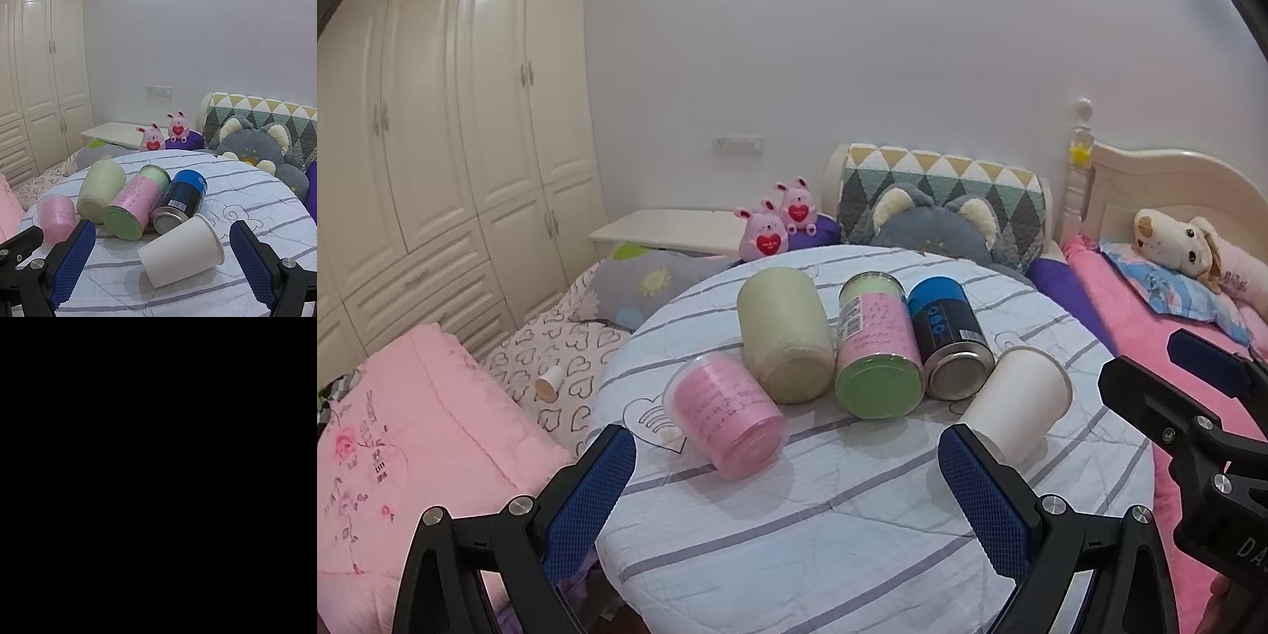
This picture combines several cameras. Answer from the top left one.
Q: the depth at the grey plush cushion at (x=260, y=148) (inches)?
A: around 33.1 inches
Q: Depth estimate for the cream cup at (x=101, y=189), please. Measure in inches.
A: around 12.6 inches
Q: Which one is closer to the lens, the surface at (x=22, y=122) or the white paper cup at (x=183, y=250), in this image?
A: the white paper cup at (x=183, y=250)
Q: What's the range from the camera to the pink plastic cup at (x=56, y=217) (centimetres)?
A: around 26.3 centimetres
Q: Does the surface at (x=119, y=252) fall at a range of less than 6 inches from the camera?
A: nope
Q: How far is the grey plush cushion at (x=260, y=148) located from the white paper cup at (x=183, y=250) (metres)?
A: around 0.796 metres
